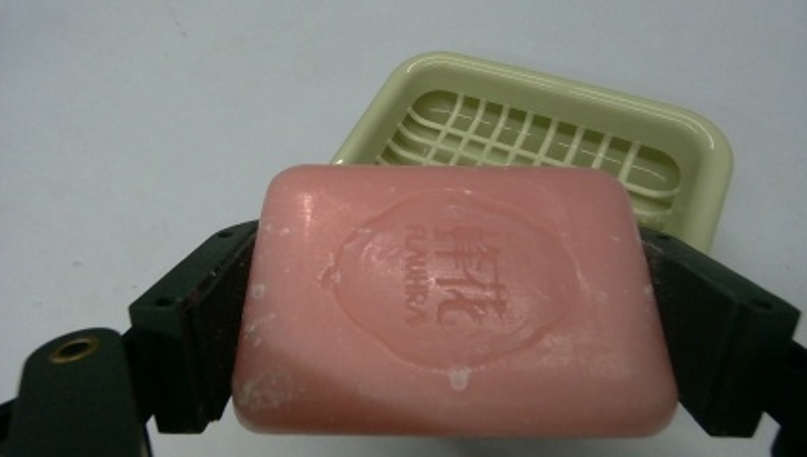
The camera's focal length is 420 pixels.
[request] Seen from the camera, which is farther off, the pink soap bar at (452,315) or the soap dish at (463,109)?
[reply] soap dish
